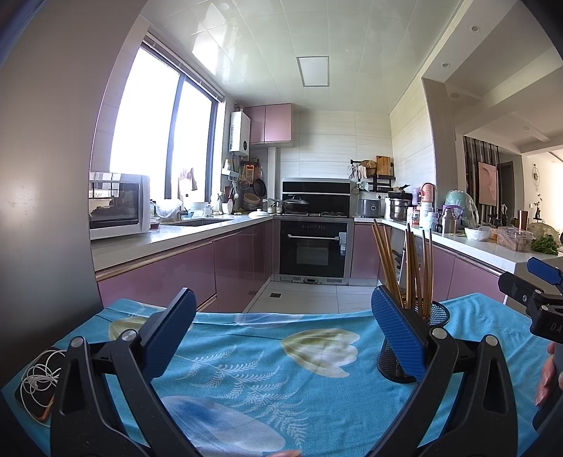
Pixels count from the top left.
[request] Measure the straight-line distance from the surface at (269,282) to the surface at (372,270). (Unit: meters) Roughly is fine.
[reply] 1.2 metres
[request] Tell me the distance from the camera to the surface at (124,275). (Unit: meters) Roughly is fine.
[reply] 0.5 metres
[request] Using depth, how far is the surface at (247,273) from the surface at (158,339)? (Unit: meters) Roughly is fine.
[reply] 1.7 metres
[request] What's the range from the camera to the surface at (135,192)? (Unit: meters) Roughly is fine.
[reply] 0.7 metres
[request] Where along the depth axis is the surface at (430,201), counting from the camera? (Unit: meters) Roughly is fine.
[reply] 1.5 metres
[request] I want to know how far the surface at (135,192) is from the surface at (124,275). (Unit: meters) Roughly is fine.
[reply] 0.4 metres
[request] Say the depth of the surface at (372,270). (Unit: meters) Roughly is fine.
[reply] 2.4 metres
